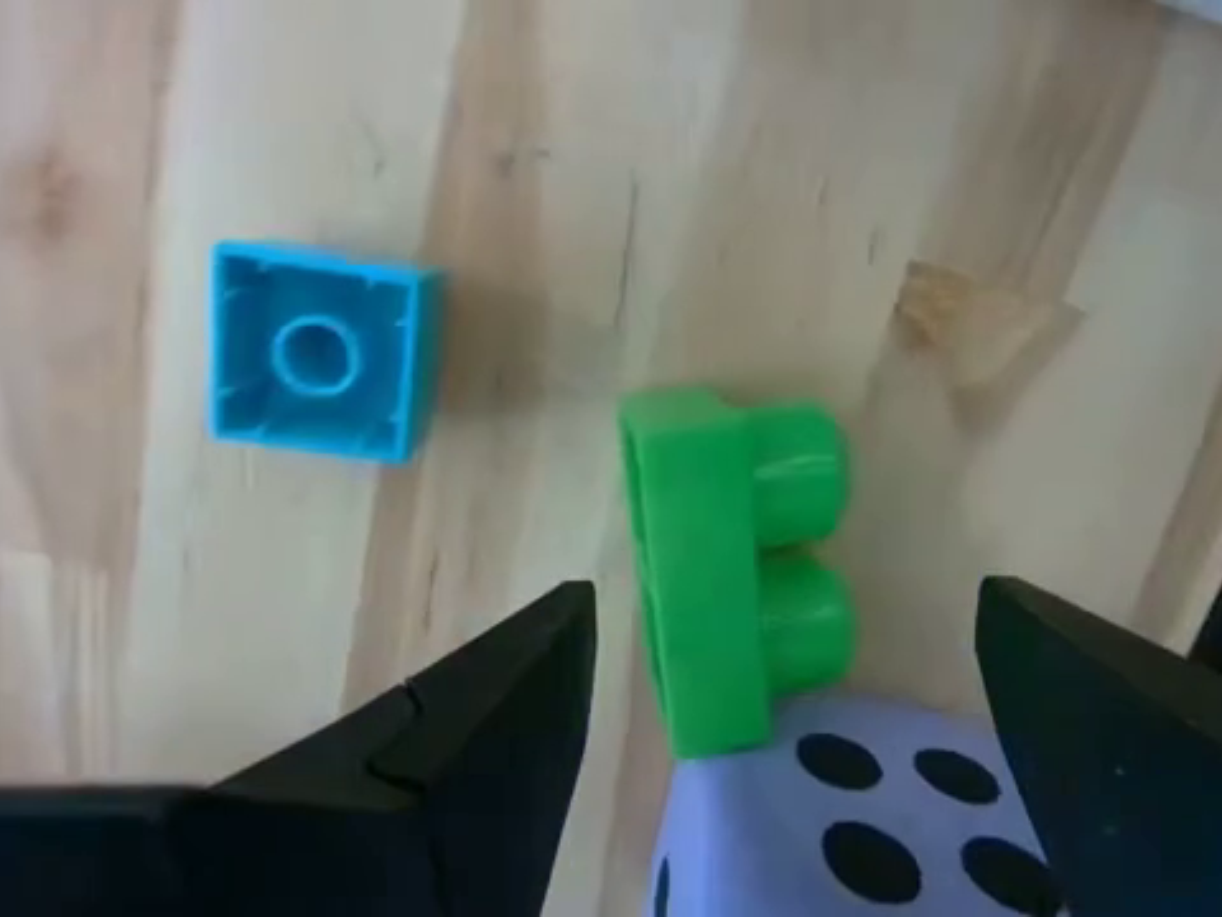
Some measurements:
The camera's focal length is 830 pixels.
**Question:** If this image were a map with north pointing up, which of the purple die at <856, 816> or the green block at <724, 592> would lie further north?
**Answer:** the green block

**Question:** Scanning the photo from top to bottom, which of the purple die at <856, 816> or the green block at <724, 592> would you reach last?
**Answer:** the purple die

